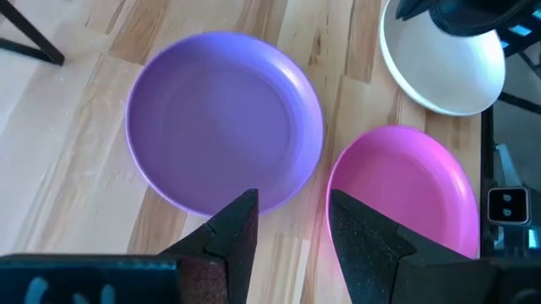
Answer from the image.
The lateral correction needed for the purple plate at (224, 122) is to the left.
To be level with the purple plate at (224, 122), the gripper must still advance 8 inches.
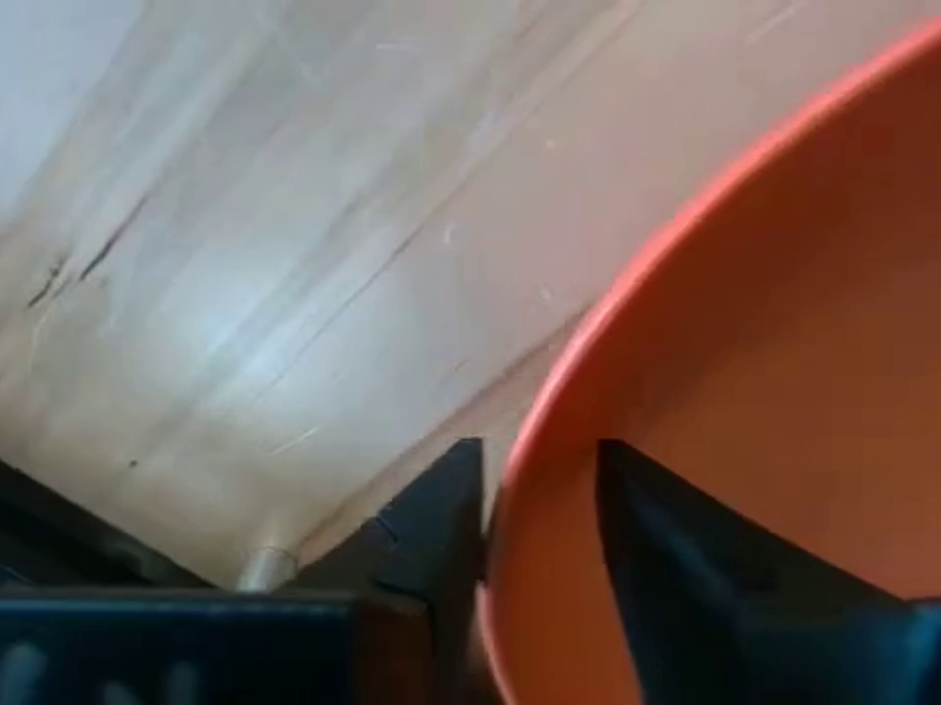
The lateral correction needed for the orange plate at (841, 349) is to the right.
